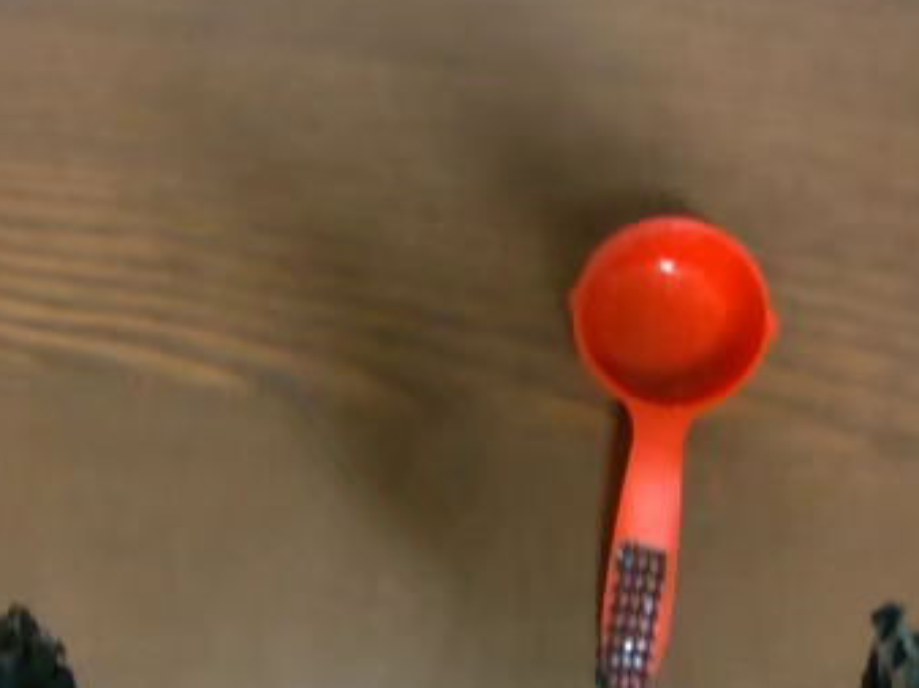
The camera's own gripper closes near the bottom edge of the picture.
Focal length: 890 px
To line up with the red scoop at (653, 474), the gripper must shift right.
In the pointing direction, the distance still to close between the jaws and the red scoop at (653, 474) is 16.8cm.
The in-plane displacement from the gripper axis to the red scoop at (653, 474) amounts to 5.8cm to the right and 8.3cm down.
